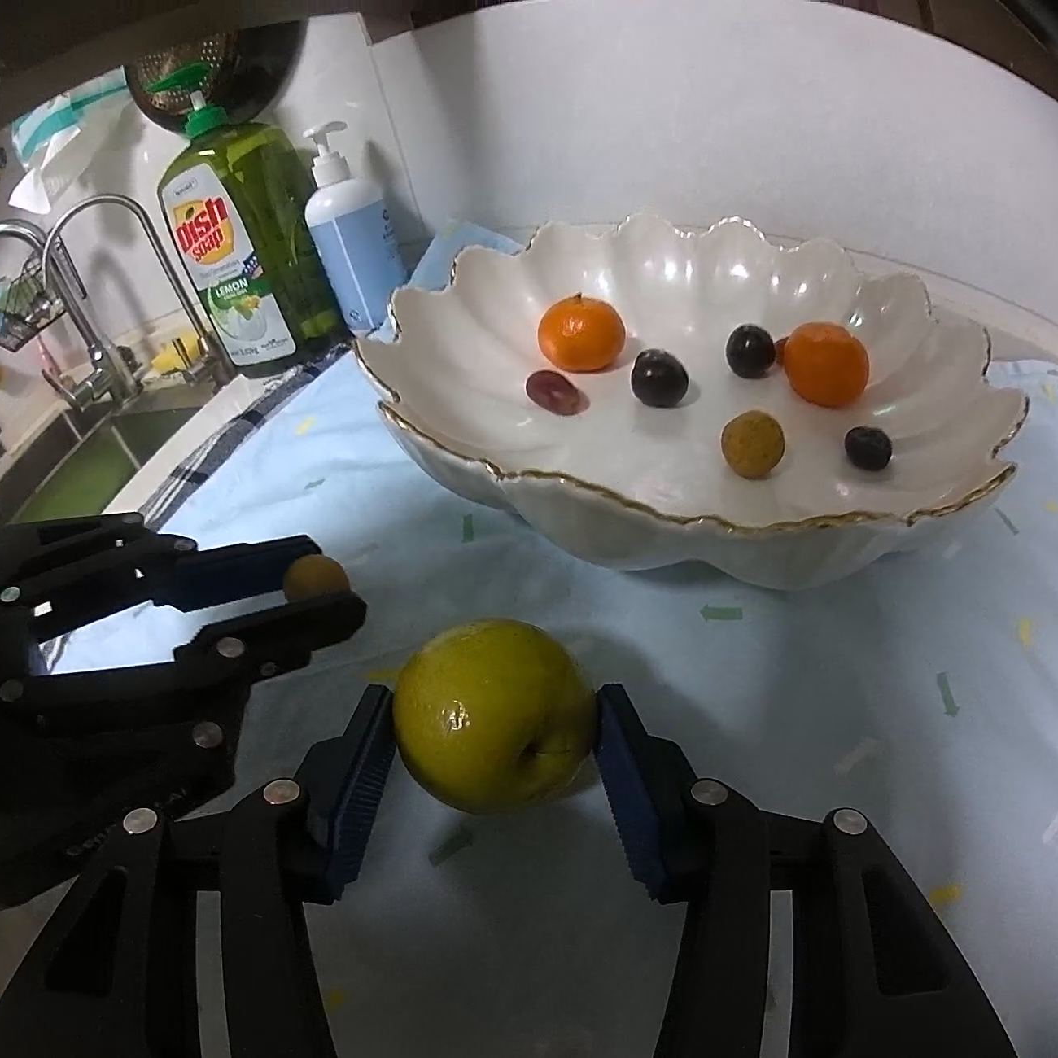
Width across the large yellow fruit at pixel (493,714), please.
a. 43 mm
b. 23 mm
a
How far do you reckon the large yellow fruit at pixel (493,714) is from the white scalloped bowl at pixel (629,509)?
a. 23 mm
b. 11 mm
c. 5 mm
d. 49 mm
d
Compute the depth of the large yellow fruit at pixel (493,714) in camera coordinates.
a. 44 mm
b. 95 mm
b
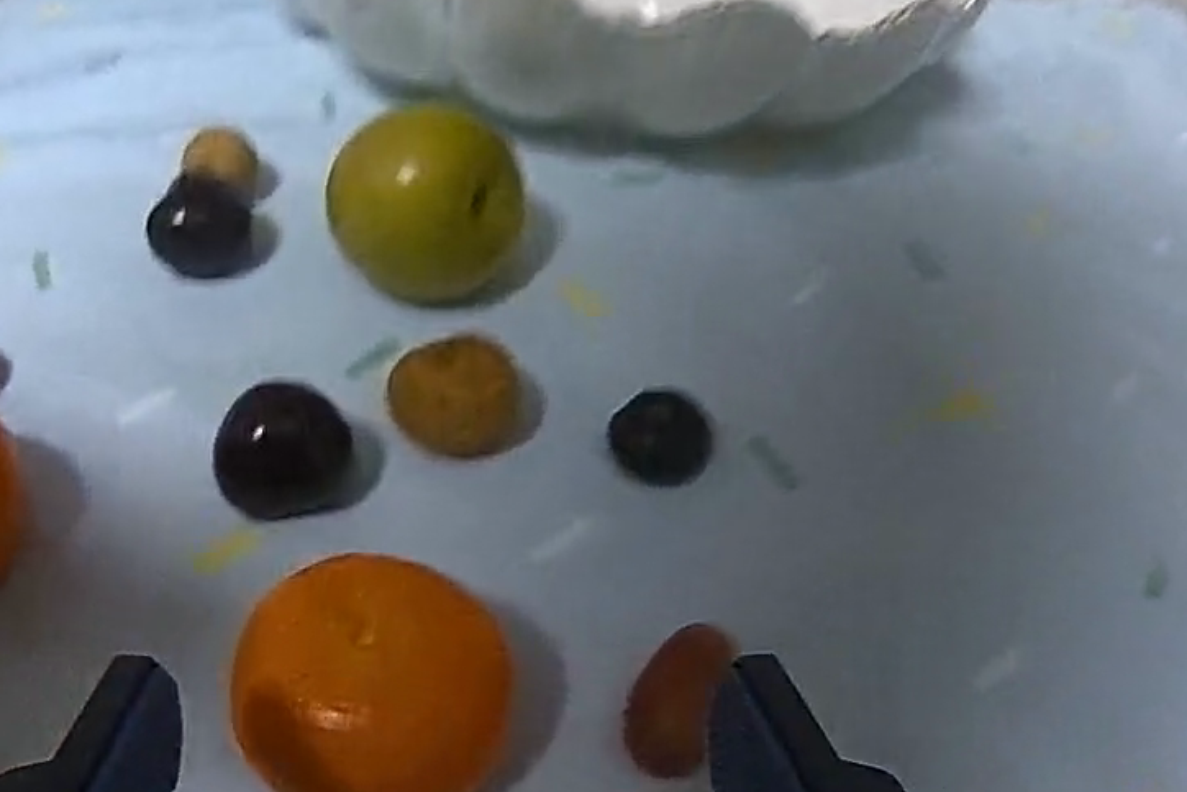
Width across the green round fruit at pixel (425,181), please.
a. 169 mm
b. 89 mm
c. 47 mm
d. 25 mm
c
How far do you reckon the green round fruit at pixel (425,181) is from the light blue cloth at pixel (1053,492)?
a. 272 mm
b. 168 mm
c. 104 mm
b
Compute the depth of the light blue cloth at pixel (1053,492) in camera coordinates.
a. 211 mm
b. 23 mm
c. 48 mm
d. 101 mm
a
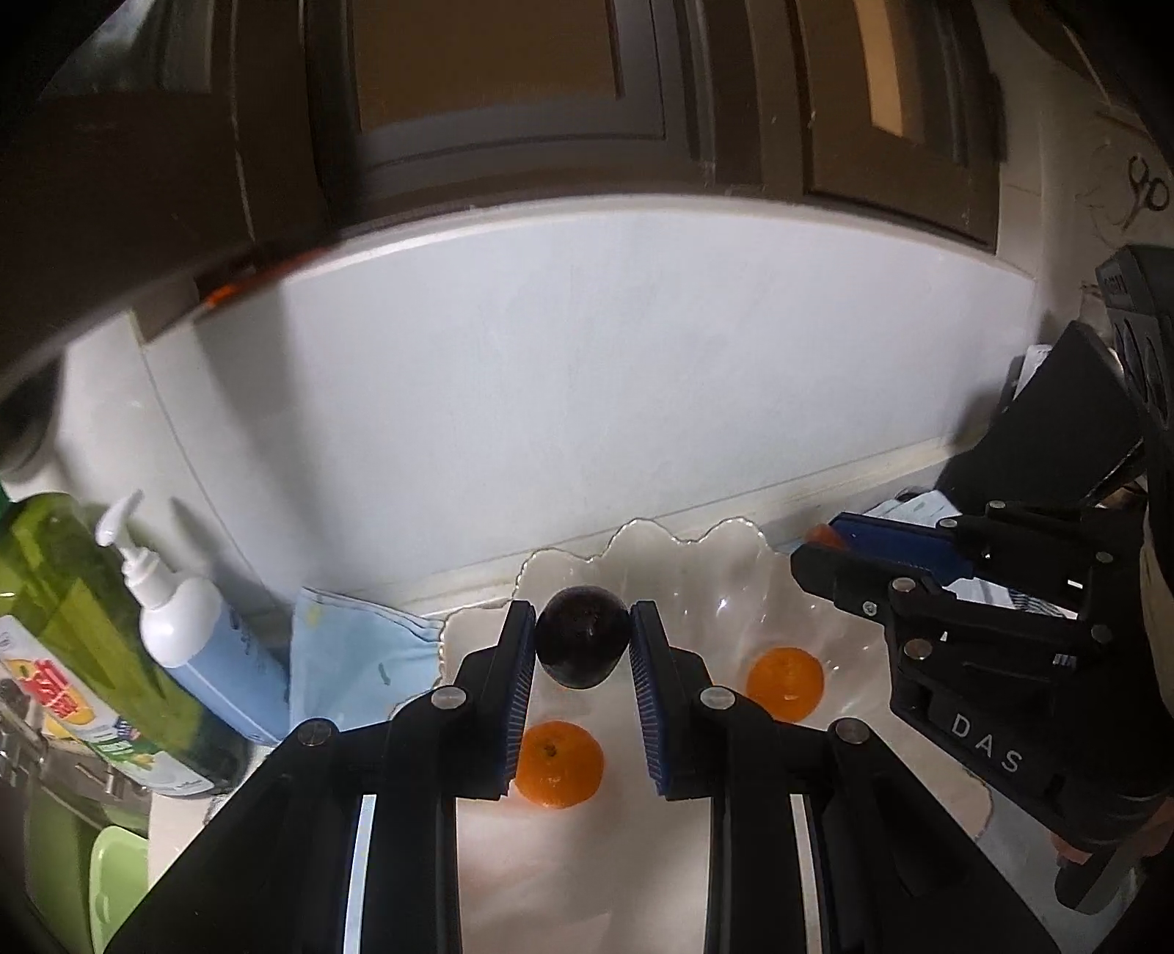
Width across the dark round fruit at pixel (585,624), please.
a. 24 mm
b. 35 mm
a
How far do you reckon the white scalloped bowl at pixel (605,875) is from the dark round fruit at pixel (585,624)?
a. 162 mm
b. 100 mm
a
Compute the depth of the white scalloped bowl at pixel (605,875) in camera coordinates.
a. 314 mm
b. 164 mm
c. 604 mm
b
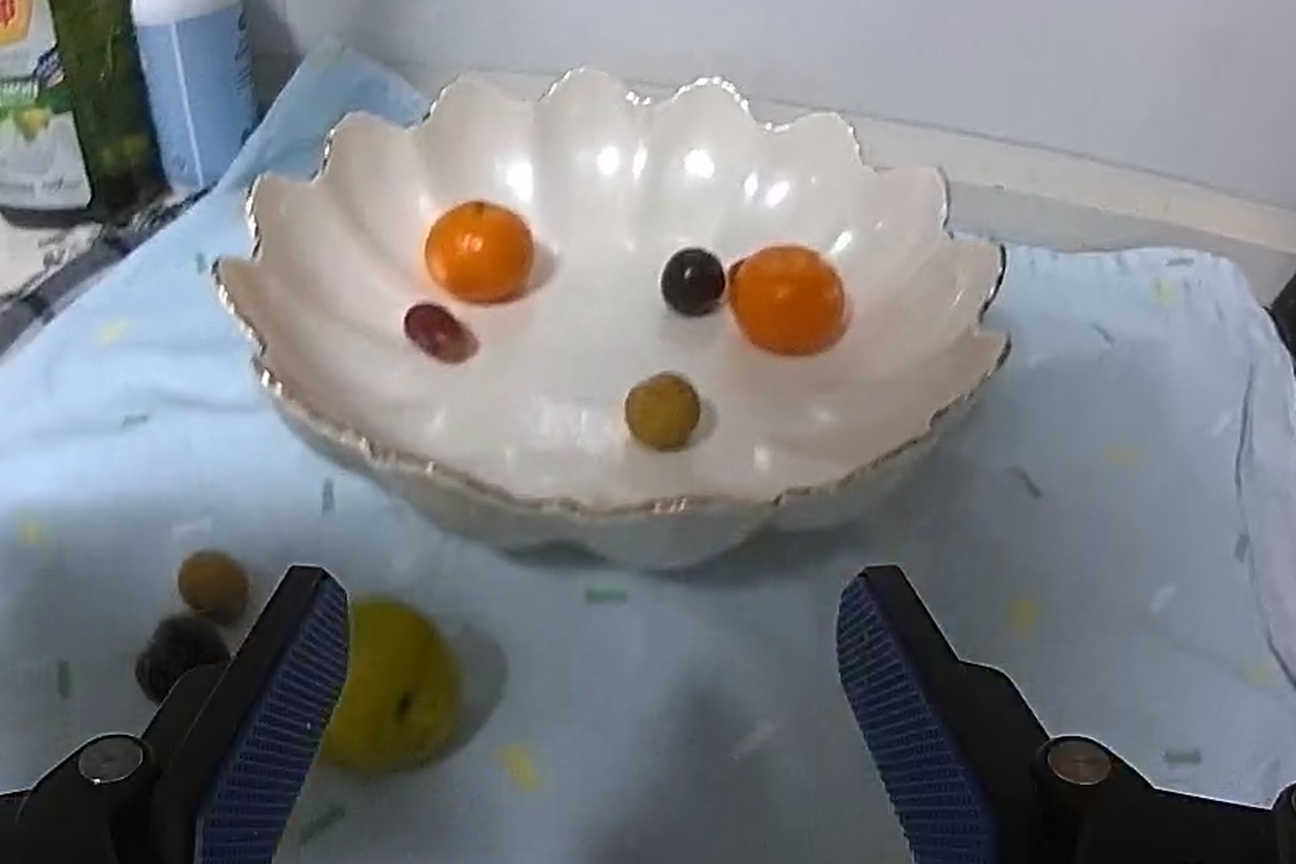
Width across the orange at pixel (788,299), please.
a. 47 mm
b. 77 mm
c. 128 mm
a
How far do you reckon the scalloped white bowl at pixel (510,445) is from the orange at pixel (788,299)?
a. 121 mm
b. 76 mm
a
Compute the depth of the orange at pixel (788,299) in camera coordinates.
a. 347 mm
b. 722 mm
a
